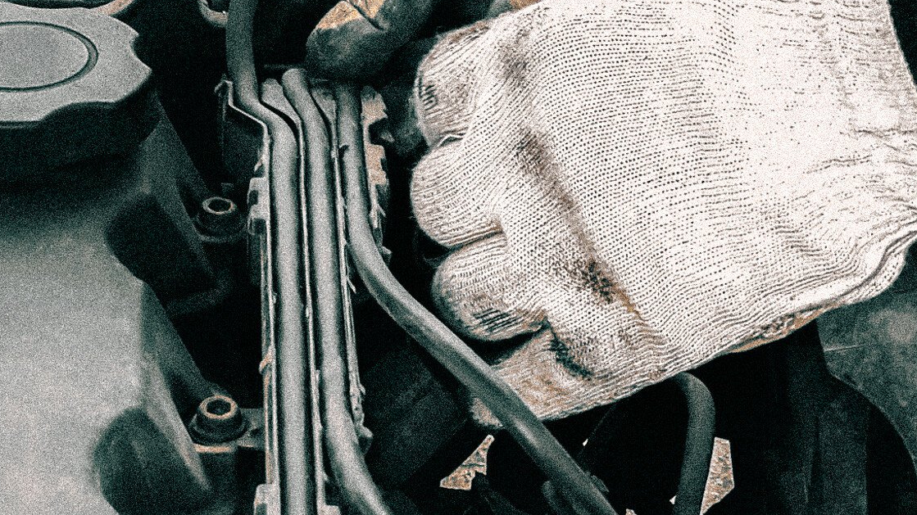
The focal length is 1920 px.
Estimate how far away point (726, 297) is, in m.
0.516
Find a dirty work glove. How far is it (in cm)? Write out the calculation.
Position in the image: (678, 164)
Edges: (436, 275), (910, 79)
Size in the image = √((910 - 436)² + (275 - 79)²) = 513 px
True size ≈ 14.1 cm
Distance from the camera = focal length · true size / size in the image = 1920 · 14.1 / 513 = 52.8 cm
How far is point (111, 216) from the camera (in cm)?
54.8
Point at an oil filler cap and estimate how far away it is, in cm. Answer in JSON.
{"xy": [21, 88], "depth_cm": 54.3}
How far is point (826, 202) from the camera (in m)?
0.510
